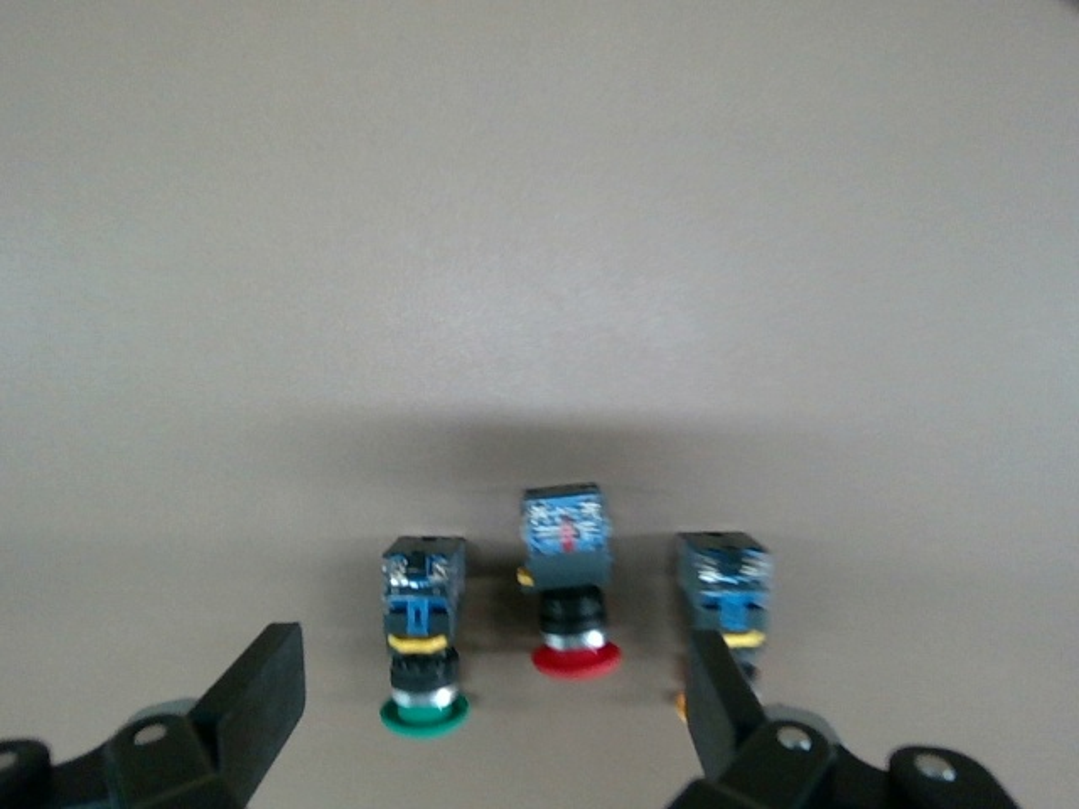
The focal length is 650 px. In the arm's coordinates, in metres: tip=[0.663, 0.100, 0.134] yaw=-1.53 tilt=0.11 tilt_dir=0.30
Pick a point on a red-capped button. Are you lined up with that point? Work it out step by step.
Red-capped button: pixel (569, 590)
Spot straight below the gripper: (522, 549)
Error right in the image ≈ 0.019 m
Error up in the image ≈ -0.019 m
Image right, in the arm's axes = (cos(yaw), sin(yaw)) = (cos(-1.53), sin(-1.53)) = (0.041, -0.999)
Image up, in the arm's axes = (-sin(yaw), cos(yaw)) = (0.999, 0.041)
Move = error right * image right + error up * image up = 0.019 * (0.041, -0.999) + (-0.019) * (0.999, 0.041) = (-0.018, -0.020) m
New position = tip + move = (0.663, 0.100) + (-0.018, -0.020) = (0.645, 0.080) m
Distance to move = sqrt((-0.018)^2 + (-0.020)^2) = 0.027 m
Lined up (within 0.02 m)? 0.027 >= 0.02, so no
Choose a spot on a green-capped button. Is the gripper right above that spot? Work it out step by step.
Green-capped button: pixel (422, 636)
Spot straight below the gripper: (522, 549)
Error right in the image ≈ -0.040 m
Error up in the image ≈ -0.034 m
Image right, in the arm's axes = (cos(yaw), sin(yaw)) = (cos(-1.53), sin(-1.53)) = (0.041, -0.999)
Image up, in the arm's axes = (-sin(yaw), cos(yaw)) = (0.999, 0.041)
Move = error right * image right + error up * image up = -0.040 * (0.041, -0.999) + (-0.034) * (0.999, 0.041) = (-0.036, 0.039) m
New position = tip + move = (0.663, 0.100) + (-0.036, 0.039) = (0.627, 0.139) m
Distance to move = sqrt((-0.036)^2 + 0.039^2) = 0.053 m
Lined up (within 0.02 m)? 0.053 >= 0.02, so no
